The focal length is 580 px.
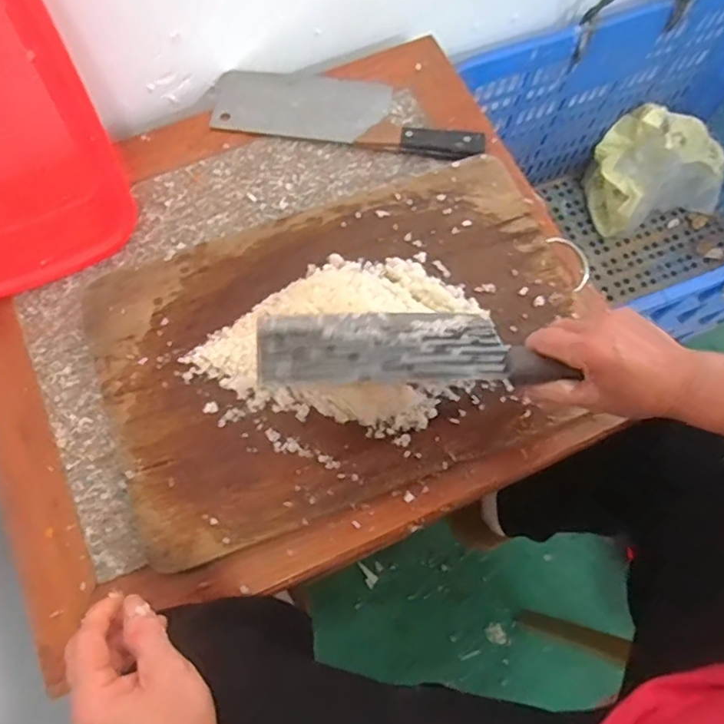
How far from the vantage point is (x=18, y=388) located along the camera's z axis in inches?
21.07

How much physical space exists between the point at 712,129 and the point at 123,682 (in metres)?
1.301

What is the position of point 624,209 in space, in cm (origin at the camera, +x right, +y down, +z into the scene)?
(46.2, -26.8, 104.9)

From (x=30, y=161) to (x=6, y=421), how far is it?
25.3 centimetres

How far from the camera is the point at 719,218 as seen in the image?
116.2cm

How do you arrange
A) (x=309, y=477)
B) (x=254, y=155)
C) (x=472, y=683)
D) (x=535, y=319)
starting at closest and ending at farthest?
(x=309, y=477), (x=535, y=319), (x=254, y=155), (x=472, y=683)

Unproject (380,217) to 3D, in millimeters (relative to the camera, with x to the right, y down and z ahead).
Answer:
(18, -143, 585)

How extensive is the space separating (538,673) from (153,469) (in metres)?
0.682

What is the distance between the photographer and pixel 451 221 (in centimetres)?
58.5

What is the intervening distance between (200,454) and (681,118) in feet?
3.631

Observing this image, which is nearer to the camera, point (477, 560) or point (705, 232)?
point (477, 560)

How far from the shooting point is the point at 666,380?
1.257 ft

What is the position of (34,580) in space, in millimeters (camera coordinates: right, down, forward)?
(-273, 182, 470)

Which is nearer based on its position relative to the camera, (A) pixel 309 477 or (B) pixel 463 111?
(A) pixel 309 477

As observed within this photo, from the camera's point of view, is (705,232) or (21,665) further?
(705,232)

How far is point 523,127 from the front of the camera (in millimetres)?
994

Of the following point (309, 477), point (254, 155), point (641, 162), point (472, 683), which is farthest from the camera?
point (641, 162)

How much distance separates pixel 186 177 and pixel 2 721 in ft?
1.770

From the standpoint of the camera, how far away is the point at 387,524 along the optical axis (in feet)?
1.640

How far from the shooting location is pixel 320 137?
65.2 centimetres

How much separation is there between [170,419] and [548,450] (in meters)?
0.338

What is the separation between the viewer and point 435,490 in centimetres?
51.2

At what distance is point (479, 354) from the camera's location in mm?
443
